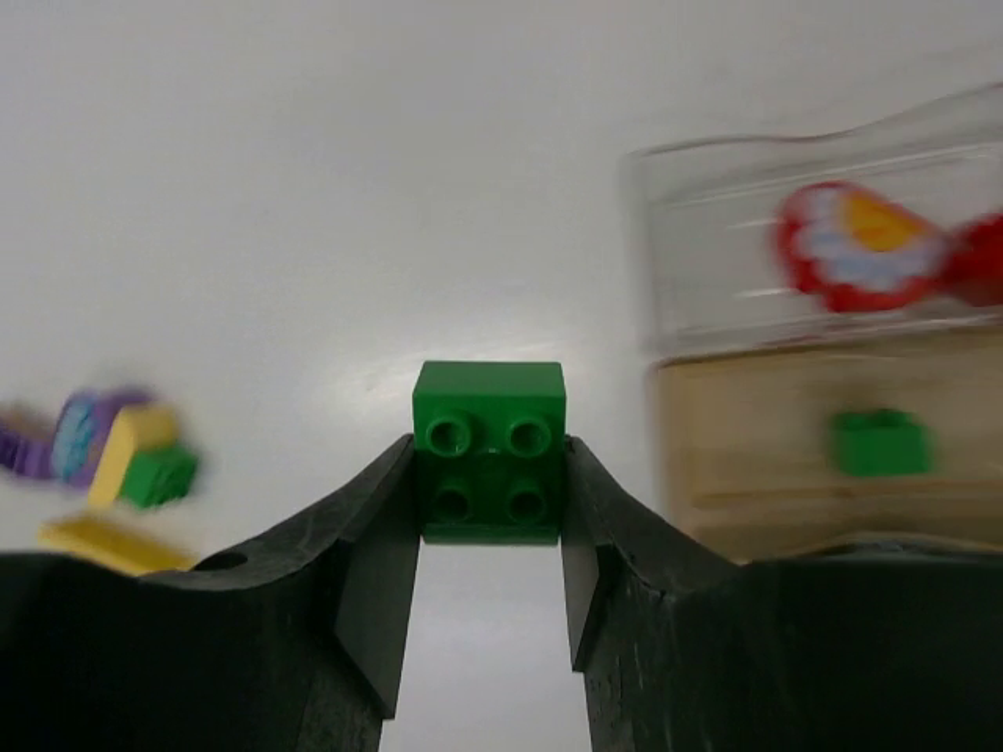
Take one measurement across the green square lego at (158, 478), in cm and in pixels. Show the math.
Actual size ≈ 3.0 cm
Edge pixels: (154, 451), (163, 501)
Apparent size = √((163 - 154)² + (501 - 451)²) = 51 px
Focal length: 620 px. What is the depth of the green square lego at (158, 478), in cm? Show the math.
Distance = focal length × actual size / apparent size = 620 × 3.0 / 51 = 36.5 cm
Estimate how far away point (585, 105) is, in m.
0.301
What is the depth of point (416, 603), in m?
0.338
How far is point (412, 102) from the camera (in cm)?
32.5
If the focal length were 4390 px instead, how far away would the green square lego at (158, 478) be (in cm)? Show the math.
Distance = focal length × actual size / apparent size = 4390 × 3.0 / 51 = 258.2 cm
